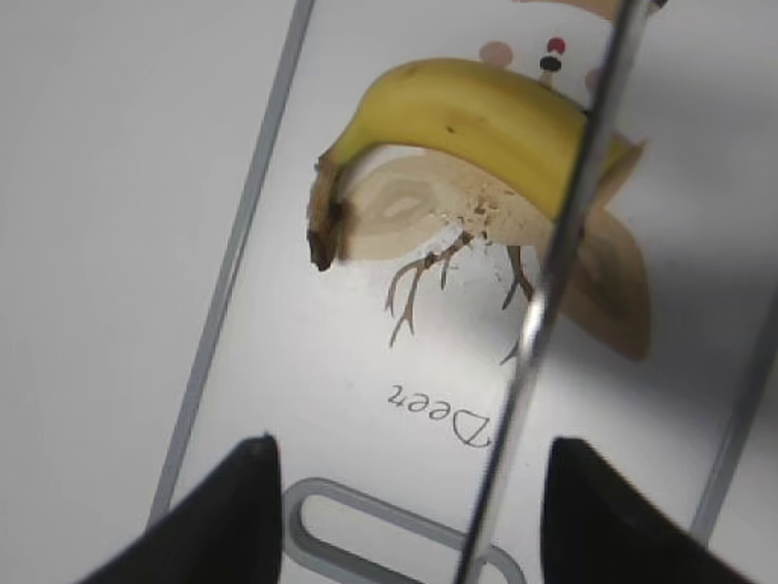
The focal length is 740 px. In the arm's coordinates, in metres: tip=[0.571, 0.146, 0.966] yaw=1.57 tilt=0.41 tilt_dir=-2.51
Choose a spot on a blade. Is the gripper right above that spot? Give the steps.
Blade: pixel (539, 334)
Where the gripper would land: (517, 362)
Gap right in the image: about 0.009 m
Gap up in the image: about 0.012 m
Image right, in the arm's axes = (cos(yaw), sin(yaw)) = (cos(1.57), sin(1.57)) = (0.001, 1.000)
Image up, in the arm's axes = (-sin(yaw), cos(yaw)) = (-1.000, 0.001)
Move = gap right * image right + gap up * image up = 0.009 * (0.001, 1.000) + 0.012 * (-1.000, 0.001) = (-0.012, 0.009) m
New position = tip + move = (0.571, 0.146) + (-0.012, 0.009) = (0.559, 0.155) m
Distance to move = sqrt((-0.012)^2 + 0.009^2) = 0.015 m
Lined up (within 0.02 m)? 0.015 < 0.02, so yes
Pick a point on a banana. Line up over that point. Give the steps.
Banana: pixel (478, 113)
Where the gripper would land: (517, 362)
Gap right in the image: about -0.012 m
Gap up in the image: about 0.094 m
Image right, in the arm's axes = (cos(yaw), sin(yaw)) = (cos(1.57), sin(1.57)) = (0.001, 1.000)
Image up, in the arm's axes = (-sin(yaw), cos(yaw)) = (-1.000, 0.001)
Move = gap right * image right + gap up * image up = -0.012 * (0.001, 1.000) + 0.094 * (-1.000, 0.001) = (-0.094, -0.012) m
New position = tip + move = (0.571, 0.146) + (-0.094, -0.012) = (0.477, 0.134) m
Distance to move = sqrt((-0.094)^2 + (-0.012)^2) = 0.095 m
Lined up to begin with (within 0.02 m)? 0.095 >= 0.02, so no
